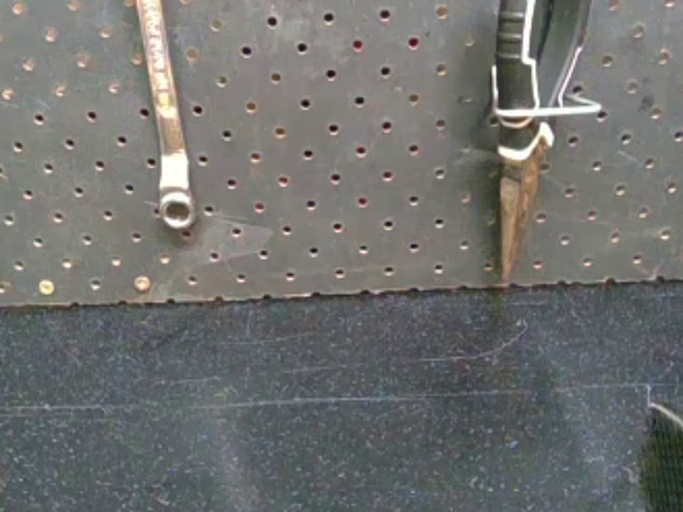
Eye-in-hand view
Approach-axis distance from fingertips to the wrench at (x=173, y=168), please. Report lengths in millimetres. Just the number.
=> 229
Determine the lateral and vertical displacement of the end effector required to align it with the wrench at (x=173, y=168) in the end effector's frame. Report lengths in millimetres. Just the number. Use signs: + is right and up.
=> [-77, -59]
